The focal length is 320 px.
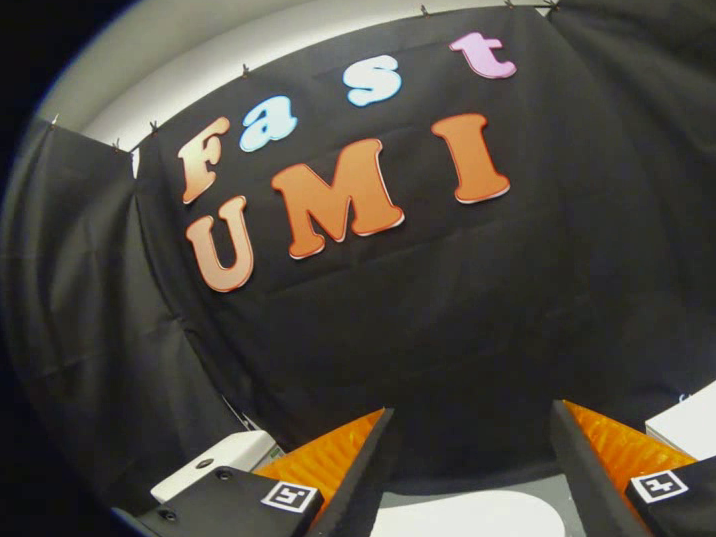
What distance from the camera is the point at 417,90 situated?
3.219 ft

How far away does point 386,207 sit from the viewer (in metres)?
1.003

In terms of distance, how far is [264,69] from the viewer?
1.184 metres

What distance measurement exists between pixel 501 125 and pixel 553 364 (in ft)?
3.249

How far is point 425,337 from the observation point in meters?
1.021

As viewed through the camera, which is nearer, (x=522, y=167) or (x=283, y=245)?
(x=522, y=167)

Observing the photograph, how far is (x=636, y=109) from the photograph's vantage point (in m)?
0.658

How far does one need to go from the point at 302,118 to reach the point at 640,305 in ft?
4.844

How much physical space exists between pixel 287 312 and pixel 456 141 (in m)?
0.882

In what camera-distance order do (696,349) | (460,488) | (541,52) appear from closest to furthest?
(696,349) < (541,52) < (460,488)

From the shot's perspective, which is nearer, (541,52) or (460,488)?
(541,52)

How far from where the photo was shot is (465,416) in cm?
104.1

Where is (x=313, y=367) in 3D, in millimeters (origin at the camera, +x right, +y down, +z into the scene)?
(-188, 411, 1149)

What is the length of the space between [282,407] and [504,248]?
3.746ft

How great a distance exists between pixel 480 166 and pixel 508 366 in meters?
0.787

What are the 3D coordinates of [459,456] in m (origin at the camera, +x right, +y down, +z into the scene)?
(0.351, 0.919, 1.097)

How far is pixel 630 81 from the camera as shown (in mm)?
628

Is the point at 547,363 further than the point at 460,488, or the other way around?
the point at 460,488

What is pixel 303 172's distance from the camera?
107.5 centimetres

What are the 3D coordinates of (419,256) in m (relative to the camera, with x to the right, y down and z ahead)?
(0.191, -0.043, 0.996)

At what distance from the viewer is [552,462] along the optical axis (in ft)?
3.291

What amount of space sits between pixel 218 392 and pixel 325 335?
627 mm

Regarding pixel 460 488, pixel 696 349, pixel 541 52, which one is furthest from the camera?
pixel 460 488
